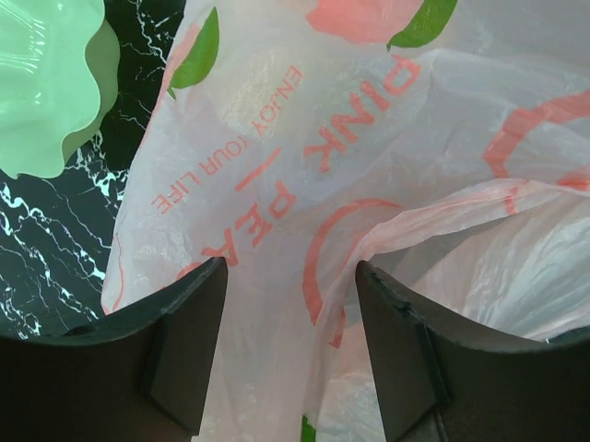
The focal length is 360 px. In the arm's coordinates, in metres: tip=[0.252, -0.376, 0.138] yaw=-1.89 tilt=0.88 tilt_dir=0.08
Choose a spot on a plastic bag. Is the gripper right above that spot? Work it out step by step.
Plastic bag: pixel (306, 151)
Spot straight below the gripper: (366, 239)
Offset right in the image ≈ -0.004 m
Offset up in the image ≈ 0.051 m
Image right, in the arm's axes = (cos(yaw), sin(yaw)) = (cos(-1.89), sin(-1.89)) = (-0.314, -0.949)
Image up, in the arm's axes = (-sin(yaw), cos(yaw)) = (0.949, -0.314)
Move = offset right * image right + offset up * image up = -0.004 * (-0.314, -0.949) + 0.051 * (0.949, -0.314) = (0.050, -0.012) m
Goal = tip + move = (0.252, -0.376) + (0.050, -0.012) = (0.302, -0.388) m
Distance to move = sqrt(0.050^2 + (-0.012)^2) = 0.051 m
Lined up (within 0.02 m)? 0.051 >= 0.02, so no
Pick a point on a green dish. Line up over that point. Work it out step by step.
Green dish: pixel (58, 43)
Spot straight below the gripper: (366, 239)
Offset right in the image ≈ -0.332 m
Offset up in the image ≈ 0.189 m
Image right, in the arm's axes = (cos(yaw), sin(yaw)) = (cos(-1.89), sin(-1.89)) = (-0.314, -0.949)
Image up, in the arm's axes = (-sin(yaw), cos(yaw)) = (0.949, -0.314)
Move = offset right * image right + offset up * image up = -0.332 * (-0.314, -0.949) + 0.189 * (0.949, -0.314) = (0.284, 0.256) m
Goal = tip + move = (0.252, -0.376) + (0.284, 0.256) = (0.536, -0.120) m
Distance to move = sqrt(0.284^2 + 0.256^2) = 0.382 m
Lined up to begin with (within 0.02 m)? 0.382 >= 0.02, so no
